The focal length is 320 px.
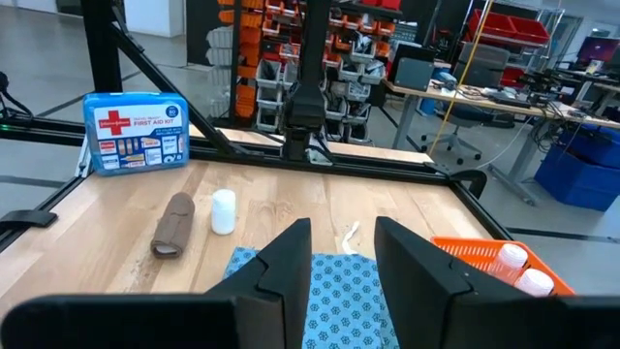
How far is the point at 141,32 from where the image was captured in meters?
4.531

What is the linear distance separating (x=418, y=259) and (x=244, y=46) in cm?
233.6

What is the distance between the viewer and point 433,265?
0.070 meters

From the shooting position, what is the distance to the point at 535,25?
4.033m

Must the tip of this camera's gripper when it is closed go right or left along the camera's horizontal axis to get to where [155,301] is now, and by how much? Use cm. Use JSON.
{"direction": "left", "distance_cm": 2.8}

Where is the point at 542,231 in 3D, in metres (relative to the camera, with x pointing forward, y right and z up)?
(2.241, 1.659, -0.386)

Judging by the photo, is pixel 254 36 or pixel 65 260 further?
pixel 254 36

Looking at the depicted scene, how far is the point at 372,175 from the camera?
0.662 meters

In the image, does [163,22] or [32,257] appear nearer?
[32,257]

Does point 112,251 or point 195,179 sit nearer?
point 112,251

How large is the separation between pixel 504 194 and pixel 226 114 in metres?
2.432

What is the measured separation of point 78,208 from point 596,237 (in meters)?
3.058

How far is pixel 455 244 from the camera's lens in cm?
42.5

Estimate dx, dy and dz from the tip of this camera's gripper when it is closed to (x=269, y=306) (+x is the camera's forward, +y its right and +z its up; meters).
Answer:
(-0.060, -0.017, -0.002)

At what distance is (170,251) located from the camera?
377mm

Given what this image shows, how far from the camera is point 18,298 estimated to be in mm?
309

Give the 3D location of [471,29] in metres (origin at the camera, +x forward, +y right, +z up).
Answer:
(4.254, 2.168, 2.019)

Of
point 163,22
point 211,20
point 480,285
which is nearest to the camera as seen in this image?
point 480,285

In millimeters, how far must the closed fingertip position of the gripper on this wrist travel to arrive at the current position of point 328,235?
373

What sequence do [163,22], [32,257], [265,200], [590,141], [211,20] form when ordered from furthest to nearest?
[163,22] → [211,20] → [590,141] → [265,200] → [32,257]

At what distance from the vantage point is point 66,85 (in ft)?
9.712

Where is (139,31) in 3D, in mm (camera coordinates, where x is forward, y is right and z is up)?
(4503, -2509, 2111)

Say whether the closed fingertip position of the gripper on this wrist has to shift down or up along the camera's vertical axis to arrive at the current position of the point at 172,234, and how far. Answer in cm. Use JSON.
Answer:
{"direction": "down", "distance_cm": 5.0}

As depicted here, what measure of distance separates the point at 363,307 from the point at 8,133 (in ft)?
2.236

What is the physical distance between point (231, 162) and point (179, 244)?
0.882 ft

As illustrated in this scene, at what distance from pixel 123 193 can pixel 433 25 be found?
4854 millimetres

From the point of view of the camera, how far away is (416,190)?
0.650m
